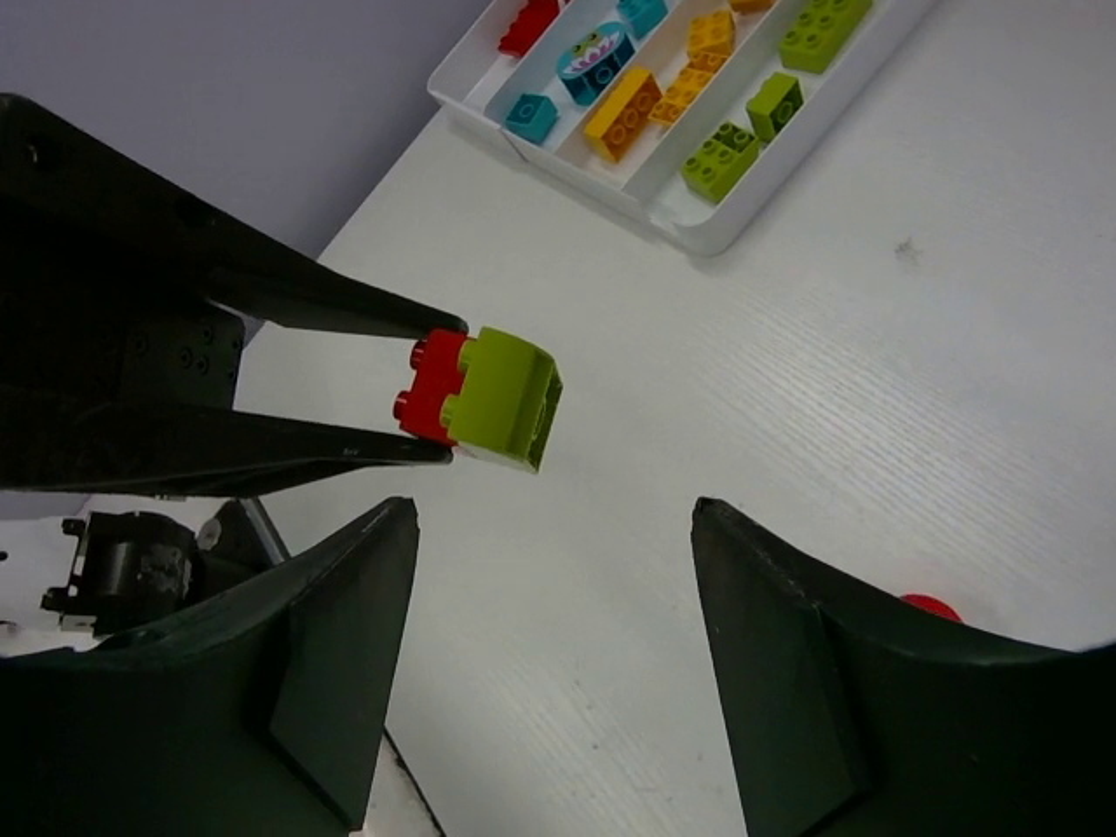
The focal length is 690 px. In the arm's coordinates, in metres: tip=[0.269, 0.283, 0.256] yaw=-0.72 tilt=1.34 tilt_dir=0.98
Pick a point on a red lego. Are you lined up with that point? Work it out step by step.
Red lego: at (440, 379)
Where the gripper would land if lowered straight down: (790, 646)
Gap right in the image ≈ -0.043 m
Gap up in the image ≈ 0.049 m
Image right, in the arm's axes = (cos(yaw), sin(yaw)) = (cos(-0.72), sin(-0.72)) = (0.752, -0.659)
Image up, in the arm's axes = (-sin(yaw), cos(yaw)) = (0.659, 0.752)
Move = gap right × image right + gap up × image up = -0.043 × (0.752, -0.659) + 0.049 × (0.659, 0.752) = (0.000, 0.065) m
Goal = tip + move = (0.269, 0.283) + (0.000, 0.065) = (0.269, 0.348) m
Length of the move = √(0.000² + 0.065²) = 0.065 m
Lined up (within 0.02 m)? 0.065 ≥ 0.02, so no
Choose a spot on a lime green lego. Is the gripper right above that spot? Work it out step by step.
Lime green lego: at (501, 410)
Where the gripper would land if lowered straight down: (790, 646)
Gap right in the image ≈ -0.023 m
Gap up in the image ≈ 0.035 m
Image right, in the arm's axes = (cos(yaw), sin(yaw)) = (cos(-0.72), sin(-0.72)) = (0.752, -0.659)
Image up, in the arm's axes = (-sin(yaw), cos(yaw)) = (0.659, 0.752)
Move = gap right × image right + gap up × image up = -0.023 × (0.752, -0.659) + 0.035 × (0.659, 0.752) = (0.006, 0.041) m
Goal = tip + move = (0.269, 0.283) + (0.006, 0.041) = (0.275, 0.324) m
Length of the move = √(0.006² + 0.041²) = 0.041 m
Lined up (within 0.02 m)? 0.041 ≥ 0.02, so no
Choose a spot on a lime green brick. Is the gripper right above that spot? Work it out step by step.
Lime green brick: at (776, 103)
Where the gripper would land if lowered straight down: (790, 646)
Gap right in the image ≈ 0.047 m (measured parallel to the ground, though from here the point appears left of the landing spot)
Gap up in the image ≈ 0.326 m
Image right, in the arm's axes = (cos(yaw), sin(yaw)) = (cos(-0.72), sin(-0.72)) = (0.752, -0.659)
Image up, in the arm's axes = (-sin(yaw), cos(yaw)) = (0.659, 0.752)
Move = gap right × image right + gap up × image up = 0.047 × (0.752, -0.659) + 0.326 × (0.659, 0.752) = (0.250, 0.214) m
Goal = tip + move = (0.269, 0.283) + (0.250, 0.214) = (0.519, 0.497) m
Length of the move = √(0.250² + 0.214²) = 0.329 m
Lined up (within 0.02 m)? 0.329 ≥ 0.02, so no
